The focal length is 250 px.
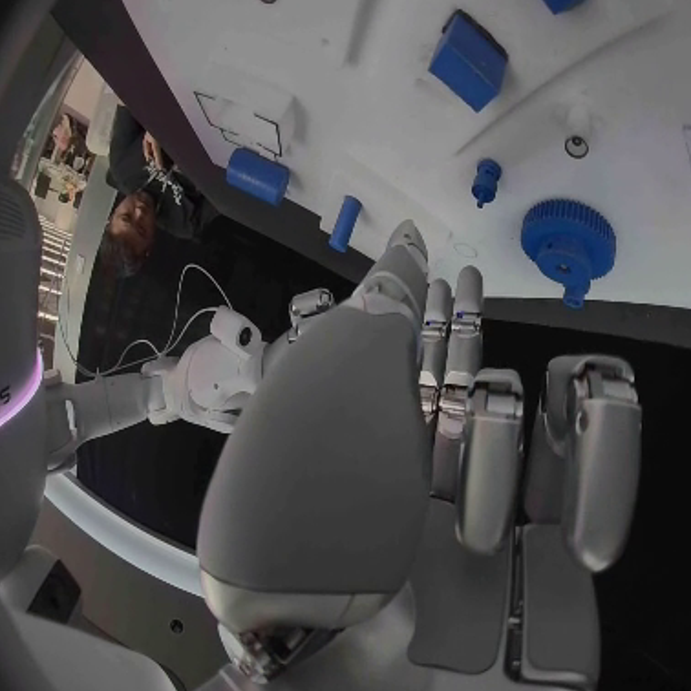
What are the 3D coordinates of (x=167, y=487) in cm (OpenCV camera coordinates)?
(-86.1, 52.4, 94.2)

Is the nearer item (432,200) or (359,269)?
(432,200)

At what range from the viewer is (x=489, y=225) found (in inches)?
6.06

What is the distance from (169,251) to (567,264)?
1.379m

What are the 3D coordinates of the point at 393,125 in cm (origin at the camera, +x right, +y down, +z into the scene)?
(2.3, -9.6, 11.2)

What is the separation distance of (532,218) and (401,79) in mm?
95

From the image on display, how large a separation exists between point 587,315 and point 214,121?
1.170ft

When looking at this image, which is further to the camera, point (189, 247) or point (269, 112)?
point (189, 247)

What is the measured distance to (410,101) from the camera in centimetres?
9.0

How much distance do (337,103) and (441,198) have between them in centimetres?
8.8

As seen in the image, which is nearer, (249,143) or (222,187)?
(249,143)

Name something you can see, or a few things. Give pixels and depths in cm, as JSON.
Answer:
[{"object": "tiny blue peg", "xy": [487, 181], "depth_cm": 10.6}, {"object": "blue gear", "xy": [567, 242], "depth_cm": 9.4}]

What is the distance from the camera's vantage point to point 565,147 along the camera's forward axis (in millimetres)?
57

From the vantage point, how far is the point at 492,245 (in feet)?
0.570

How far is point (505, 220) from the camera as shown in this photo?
5.43 inches

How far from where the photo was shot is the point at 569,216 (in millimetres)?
87

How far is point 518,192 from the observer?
109mm

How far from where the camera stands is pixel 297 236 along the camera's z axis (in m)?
0.496
